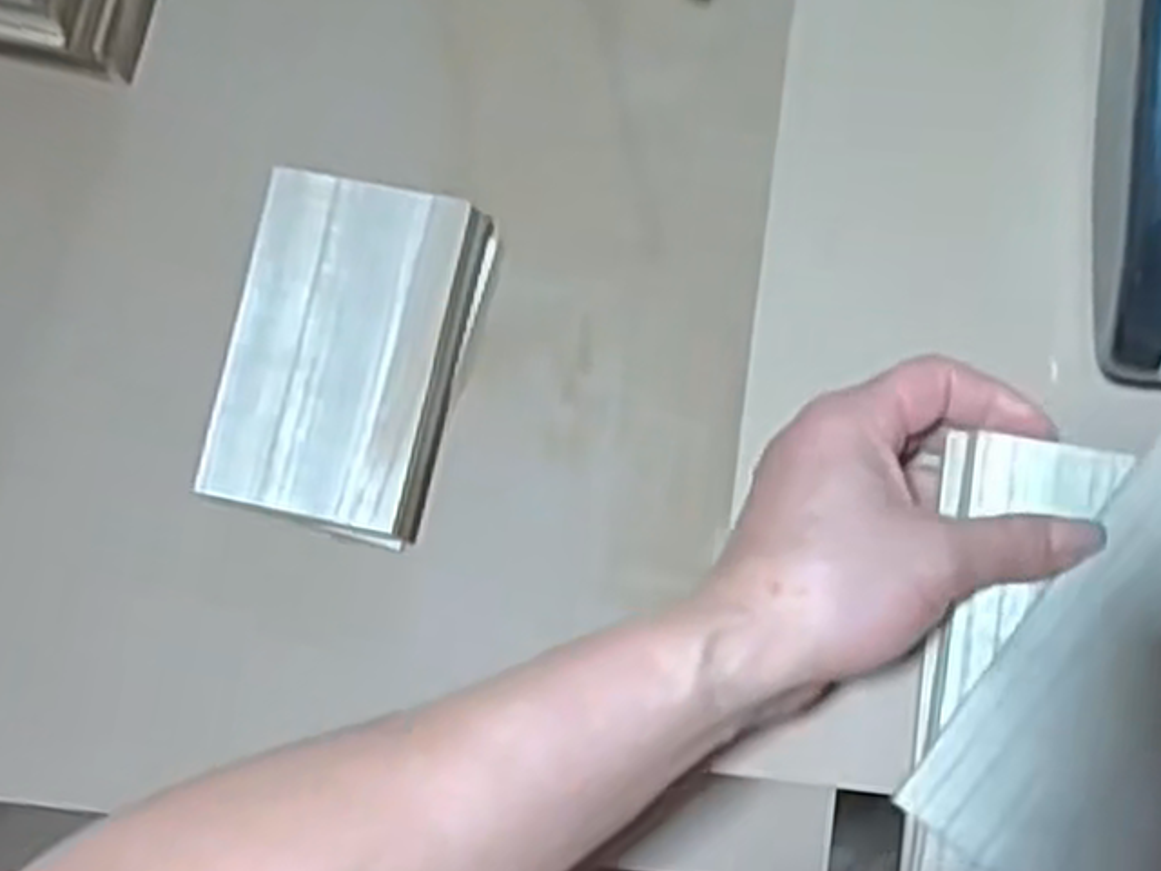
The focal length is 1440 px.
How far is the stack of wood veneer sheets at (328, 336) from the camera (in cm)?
68.1
